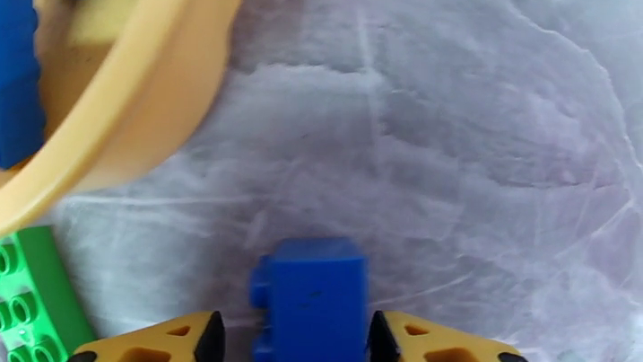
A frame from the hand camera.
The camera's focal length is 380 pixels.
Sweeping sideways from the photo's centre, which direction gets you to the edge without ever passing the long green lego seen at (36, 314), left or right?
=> right
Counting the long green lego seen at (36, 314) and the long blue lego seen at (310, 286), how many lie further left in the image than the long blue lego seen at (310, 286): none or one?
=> one
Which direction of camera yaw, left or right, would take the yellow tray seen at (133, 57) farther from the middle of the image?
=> right
